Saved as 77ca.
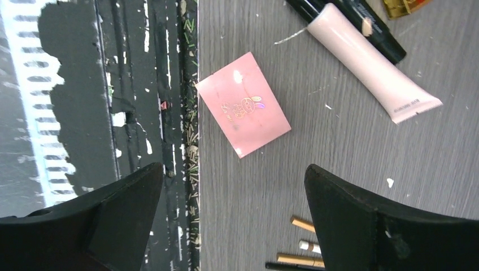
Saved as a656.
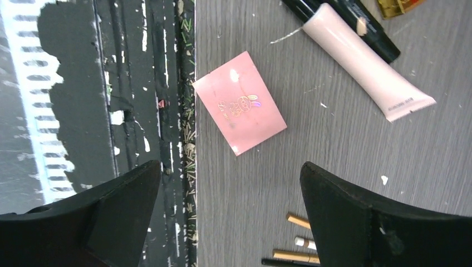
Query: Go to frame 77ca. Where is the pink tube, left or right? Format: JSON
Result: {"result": "right"}
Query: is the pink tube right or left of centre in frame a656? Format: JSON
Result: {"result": "right"}
